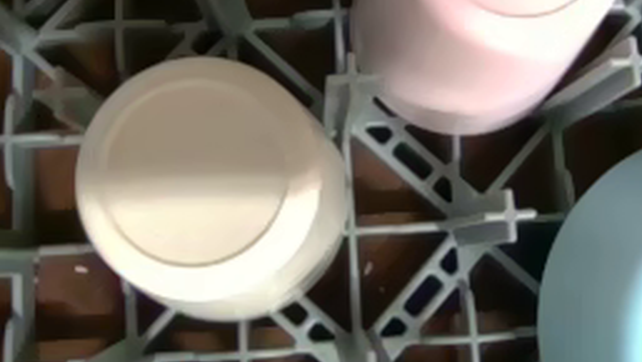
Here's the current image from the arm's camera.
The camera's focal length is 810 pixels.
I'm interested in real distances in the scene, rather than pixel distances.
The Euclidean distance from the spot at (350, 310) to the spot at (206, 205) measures 109 mm.
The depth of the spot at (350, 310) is 285 mm.
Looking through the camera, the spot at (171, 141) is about 192 mm away.
